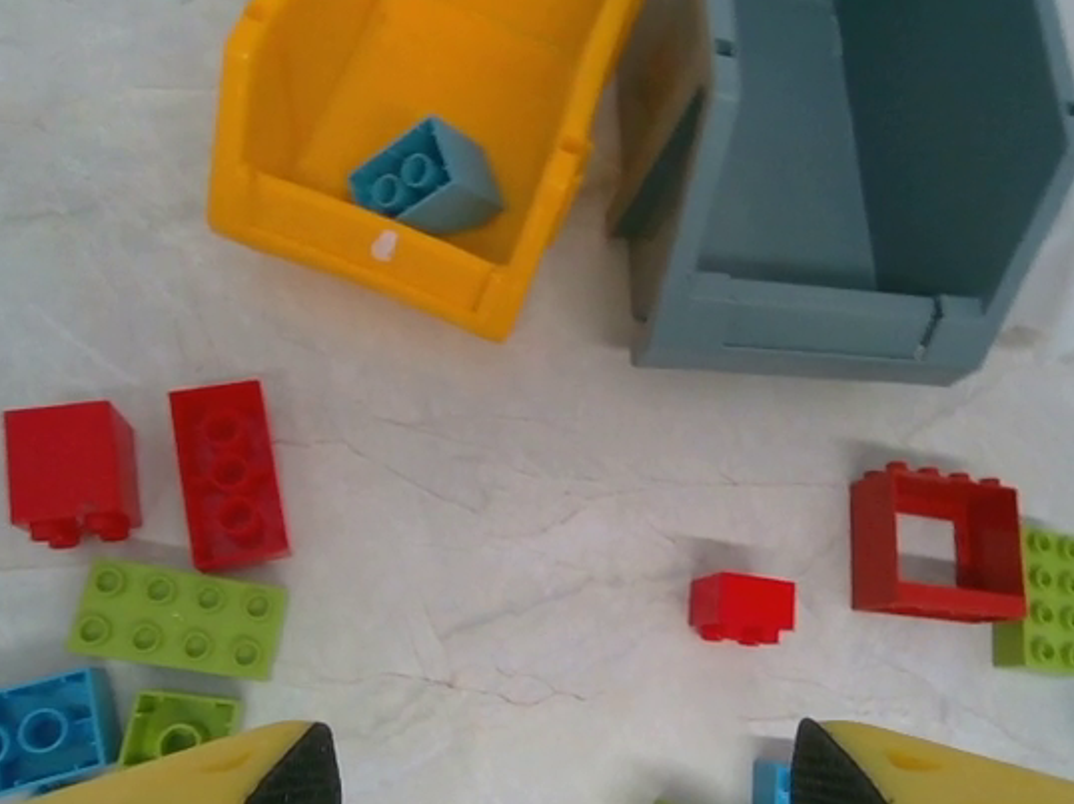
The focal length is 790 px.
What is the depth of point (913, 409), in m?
0.38
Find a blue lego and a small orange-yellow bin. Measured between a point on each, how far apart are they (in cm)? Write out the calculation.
Blue lego: pixel (432, 180), depth ≈ 30.9 cm
Small orange-yellow bin: pixel (334, 66), depth ≈ 33.2 cm
Difference across the image ≈ 7.3 cm
Depth difference = 33.2 − 30.9 = 2.3 cm
Distance = √(difference across the image² + depth difference²) = √(7.3² + 2.3²) = 7.7 cm
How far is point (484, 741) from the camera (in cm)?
29.2
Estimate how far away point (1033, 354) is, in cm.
40.4
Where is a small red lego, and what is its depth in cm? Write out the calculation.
Pixel: (745, 609)
Opposite edges: (689, 606), (792, 612)
Size in the image = √((792 − 689)² + (612 − 606)²) = 103 px
True size ≈ 4.1 cm
Distance = focal length × true size / size in the image = 790 × 4.1 / 103 = 31.4 cm
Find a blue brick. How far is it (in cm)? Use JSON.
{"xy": [36, 735], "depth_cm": 24.2}
